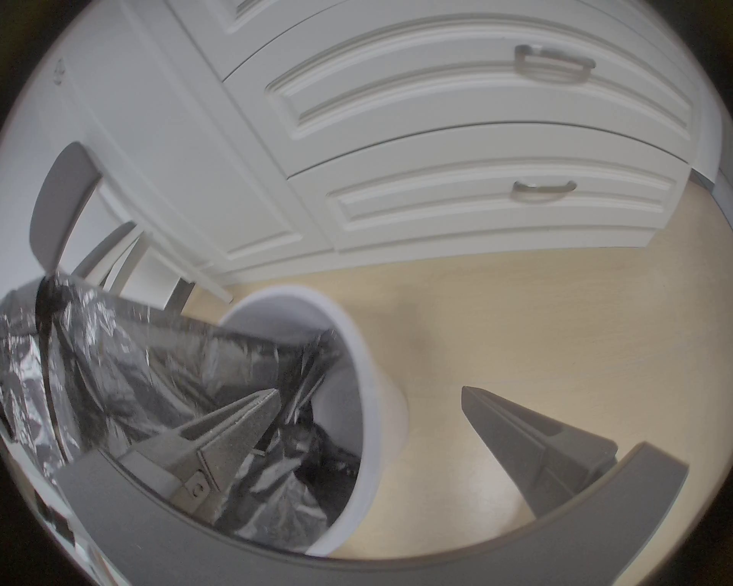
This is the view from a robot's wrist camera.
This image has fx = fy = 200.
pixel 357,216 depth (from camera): 33.9 cm
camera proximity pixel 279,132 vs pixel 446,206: pixel 279,132
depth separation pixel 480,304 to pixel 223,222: 5.2 cm
